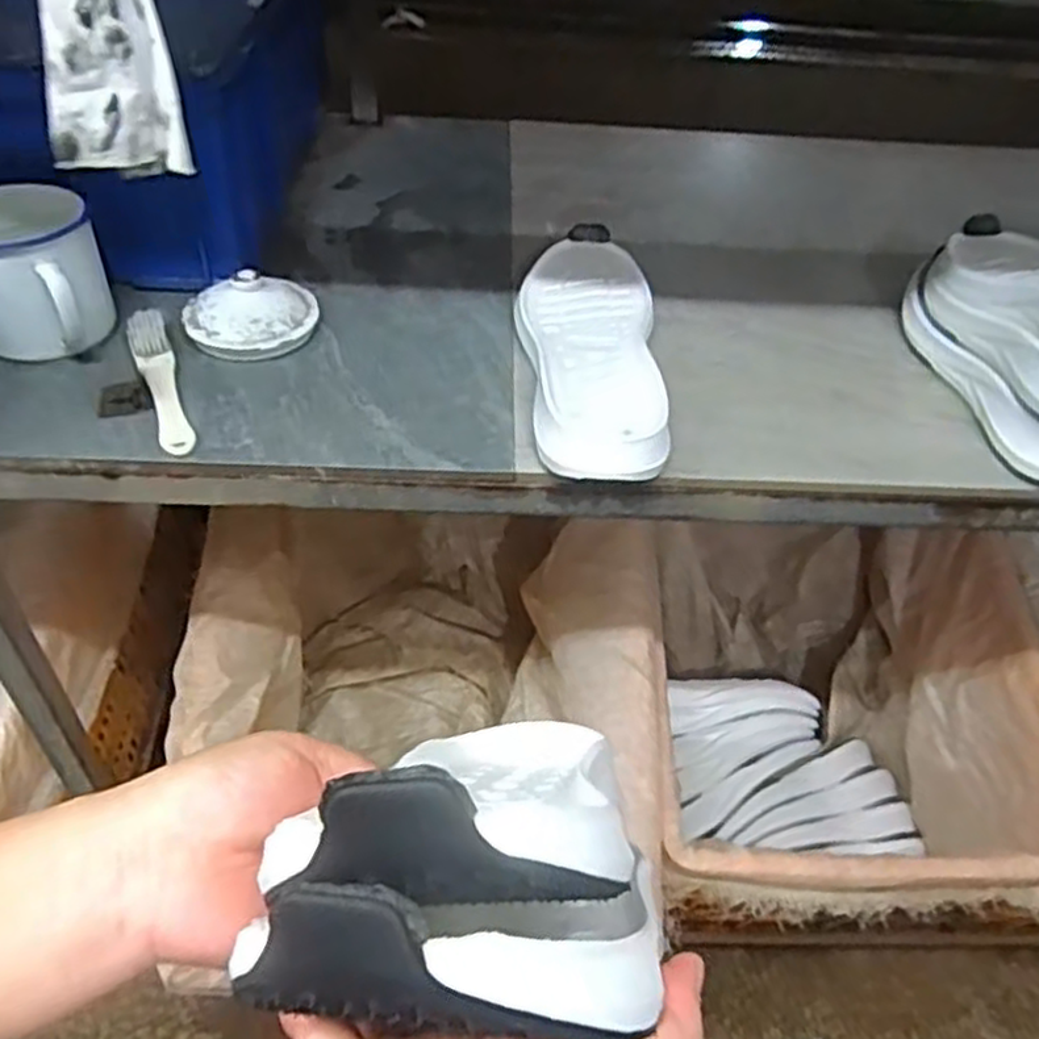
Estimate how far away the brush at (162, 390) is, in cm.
64.7
